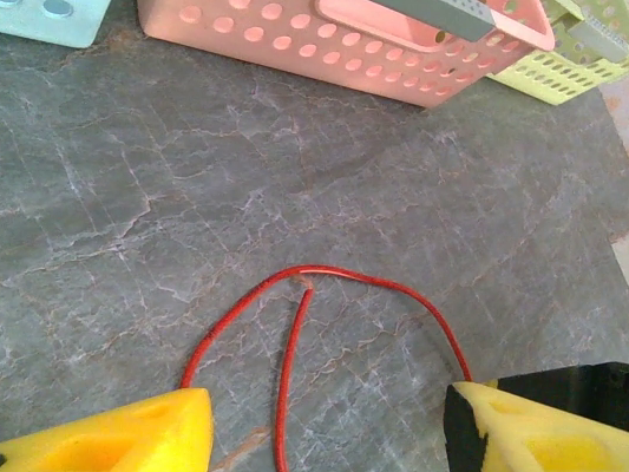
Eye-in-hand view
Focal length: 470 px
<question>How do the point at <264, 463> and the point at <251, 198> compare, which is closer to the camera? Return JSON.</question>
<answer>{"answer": "point at <264, 463>"}</answer>
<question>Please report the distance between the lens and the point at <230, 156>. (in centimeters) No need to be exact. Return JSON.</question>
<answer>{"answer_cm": 20}</answer>
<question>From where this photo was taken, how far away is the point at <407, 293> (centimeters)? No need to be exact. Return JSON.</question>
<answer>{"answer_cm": 24}</answer>
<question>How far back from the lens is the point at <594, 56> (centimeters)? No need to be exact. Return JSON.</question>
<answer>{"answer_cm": 35}</answer>
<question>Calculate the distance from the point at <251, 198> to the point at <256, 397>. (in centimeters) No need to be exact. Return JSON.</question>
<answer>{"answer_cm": 8}</answer>
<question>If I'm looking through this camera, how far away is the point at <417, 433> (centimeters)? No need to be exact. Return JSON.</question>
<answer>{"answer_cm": 21}</answer>
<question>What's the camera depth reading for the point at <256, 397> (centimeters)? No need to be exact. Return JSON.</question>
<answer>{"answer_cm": 17}</answer>
